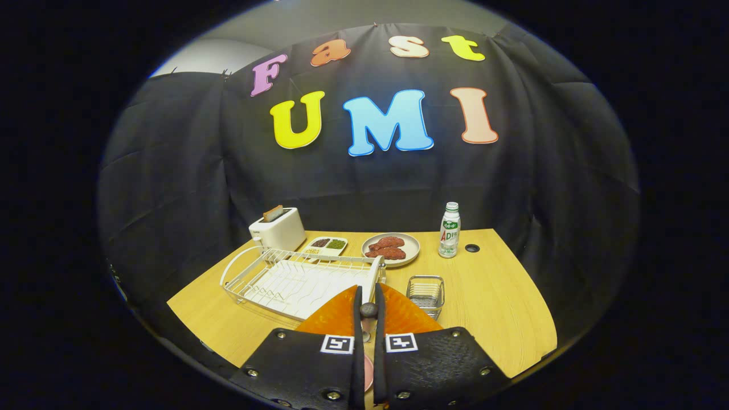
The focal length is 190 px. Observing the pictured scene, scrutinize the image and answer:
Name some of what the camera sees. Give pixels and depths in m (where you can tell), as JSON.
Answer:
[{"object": "toaster", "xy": [278, 229], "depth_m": 0.574}, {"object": "orange plate", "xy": [336, 316], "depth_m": 0.091}, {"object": "bottle", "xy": [449, 230], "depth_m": 0.495}, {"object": "white wire dish rack", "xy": [296, 279]}, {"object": "small wire basket", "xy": [426, 293]}, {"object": "wooden counter", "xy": [501, 296], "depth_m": 0.317}]

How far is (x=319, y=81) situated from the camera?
61.3 cm

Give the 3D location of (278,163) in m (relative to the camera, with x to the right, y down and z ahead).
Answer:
(-0.426, -0.261, 0.772)

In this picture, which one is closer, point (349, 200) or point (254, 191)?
point (349, 200)

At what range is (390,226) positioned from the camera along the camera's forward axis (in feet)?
2.516

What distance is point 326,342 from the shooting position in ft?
0.200

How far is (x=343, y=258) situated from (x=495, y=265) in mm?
450

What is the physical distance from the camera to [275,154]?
0.759 m

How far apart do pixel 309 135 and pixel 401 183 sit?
0.455 meters

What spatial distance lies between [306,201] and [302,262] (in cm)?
34.6

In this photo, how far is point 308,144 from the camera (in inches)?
28.36

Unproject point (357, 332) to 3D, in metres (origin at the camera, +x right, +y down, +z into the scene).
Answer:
(-0.006, 0.069, 0.075)

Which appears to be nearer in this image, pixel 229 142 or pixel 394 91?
pixel 394 91

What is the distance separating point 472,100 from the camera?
20.59 inches

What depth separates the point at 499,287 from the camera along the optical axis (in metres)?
0.351

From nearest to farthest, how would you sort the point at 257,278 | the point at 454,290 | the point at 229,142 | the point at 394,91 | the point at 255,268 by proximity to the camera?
the point at 454,290 < the point at 257,278 < the point at 255,268 < the point at 394,91 < the point at 229,142

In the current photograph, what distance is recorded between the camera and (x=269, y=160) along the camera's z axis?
774mm

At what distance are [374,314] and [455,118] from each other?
29.37 inches
